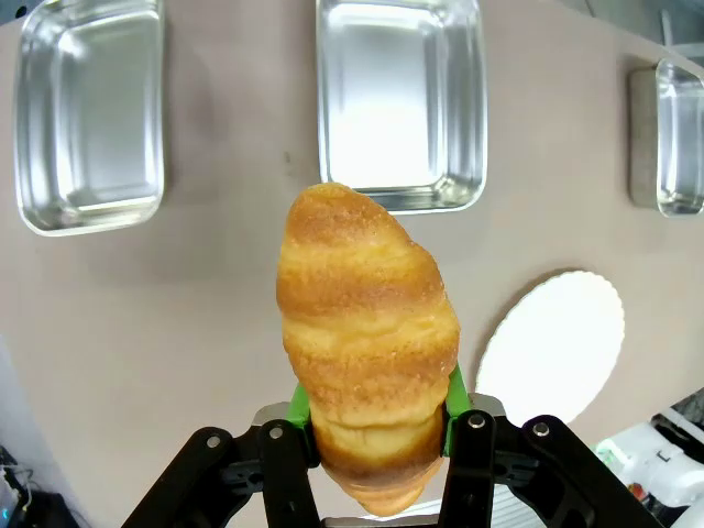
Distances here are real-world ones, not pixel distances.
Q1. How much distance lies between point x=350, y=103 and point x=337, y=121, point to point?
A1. Approx. 0.019 m

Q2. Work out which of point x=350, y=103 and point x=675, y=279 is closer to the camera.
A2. Point x=350, y=103

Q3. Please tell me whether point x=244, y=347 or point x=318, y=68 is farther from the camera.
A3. Point x=244, y=347

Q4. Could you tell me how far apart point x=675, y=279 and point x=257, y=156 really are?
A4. Approx. 0.592 m

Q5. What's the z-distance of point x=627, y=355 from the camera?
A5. Approx. 0.472 m

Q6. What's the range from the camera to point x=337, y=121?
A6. Approx. 0.311 m

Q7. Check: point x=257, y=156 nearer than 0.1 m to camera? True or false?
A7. False

